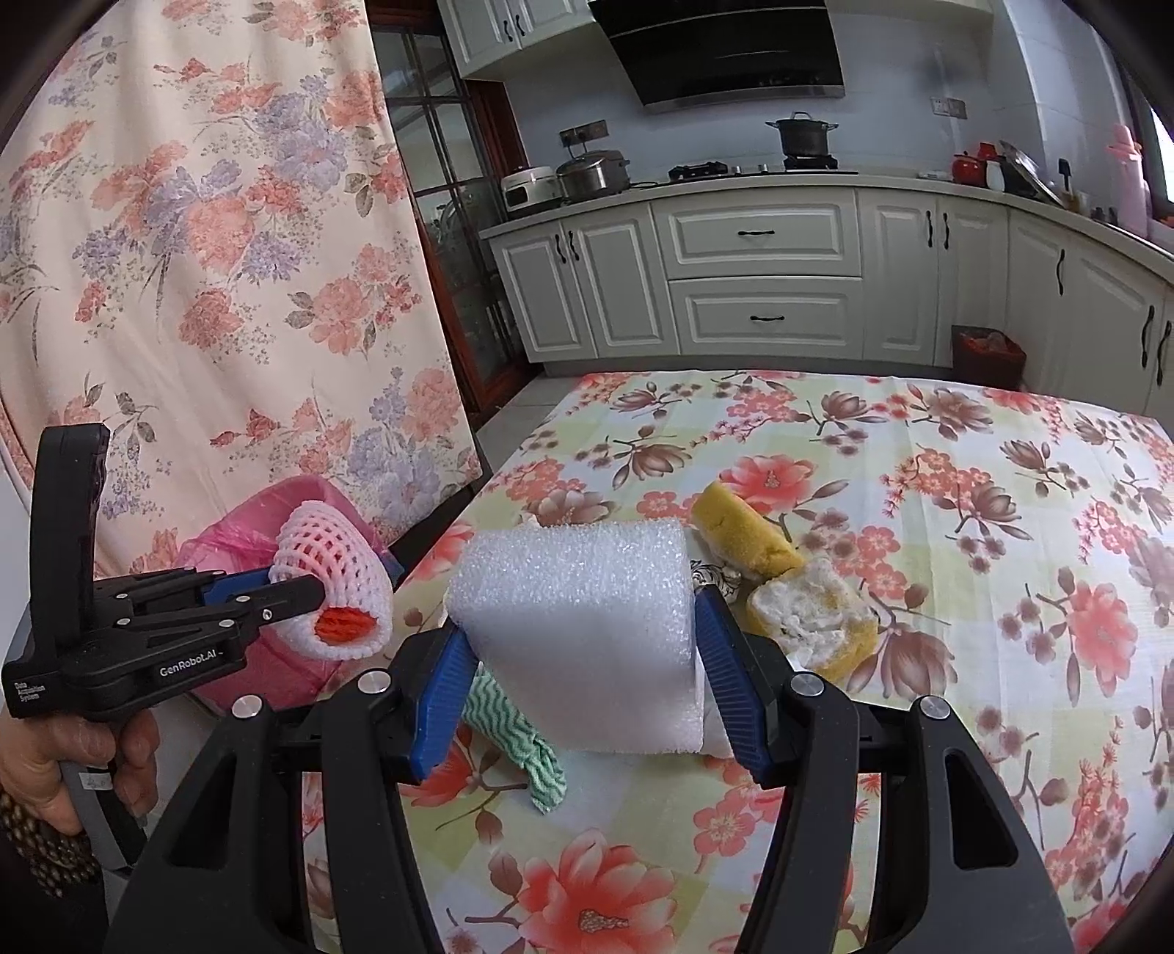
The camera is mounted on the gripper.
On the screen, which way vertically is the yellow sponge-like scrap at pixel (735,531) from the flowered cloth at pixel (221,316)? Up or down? down
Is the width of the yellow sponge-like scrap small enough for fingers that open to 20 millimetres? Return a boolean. false
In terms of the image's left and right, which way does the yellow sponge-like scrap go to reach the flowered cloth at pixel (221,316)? left
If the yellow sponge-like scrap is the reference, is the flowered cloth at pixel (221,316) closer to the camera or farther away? farther
